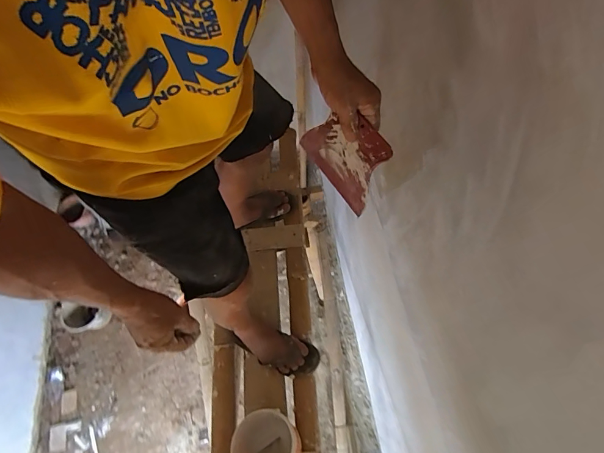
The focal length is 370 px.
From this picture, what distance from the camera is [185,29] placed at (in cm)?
30.3

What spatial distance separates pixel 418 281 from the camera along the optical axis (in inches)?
39.37

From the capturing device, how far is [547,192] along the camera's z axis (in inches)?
16.77

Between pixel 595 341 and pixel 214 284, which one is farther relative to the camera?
pixel 214 284

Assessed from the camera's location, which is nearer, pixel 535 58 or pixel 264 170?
pixel 535 58

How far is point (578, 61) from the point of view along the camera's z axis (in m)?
0.352

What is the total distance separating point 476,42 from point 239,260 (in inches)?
20.38

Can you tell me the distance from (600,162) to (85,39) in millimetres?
435

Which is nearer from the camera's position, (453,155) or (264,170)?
(453,155)

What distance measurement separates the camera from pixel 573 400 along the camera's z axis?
0.446 metres

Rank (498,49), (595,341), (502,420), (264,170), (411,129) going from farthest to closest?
(264,170), (411,129), (502,420), (498,49), (595,341)

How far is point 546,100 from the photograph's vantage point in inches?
15.82

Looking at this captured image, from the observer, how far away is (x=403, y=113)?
880 mm

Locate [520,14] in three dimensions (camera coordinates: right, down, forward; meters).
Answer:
(0.254, -0.248, 0.420)

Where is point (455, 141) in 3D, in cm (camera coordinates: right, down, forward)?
(26.8, -14.8, 63.8)

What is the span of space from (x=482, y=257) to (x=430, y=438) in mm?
821

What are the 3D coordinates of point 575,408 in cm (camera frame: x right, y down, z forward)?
(33.5, 22.3, 44.5)

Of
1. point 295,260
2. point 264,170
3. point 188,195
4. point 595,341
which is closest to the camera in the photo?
point 595,341

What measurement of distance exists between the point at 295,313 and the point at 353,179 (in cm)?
67.4

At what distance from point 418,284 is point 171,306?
2.237 feet

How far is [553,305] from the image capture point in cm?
44.6

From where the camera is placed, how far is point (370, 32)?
989mm

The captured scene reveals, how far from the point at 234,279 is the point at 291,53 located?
2065mm
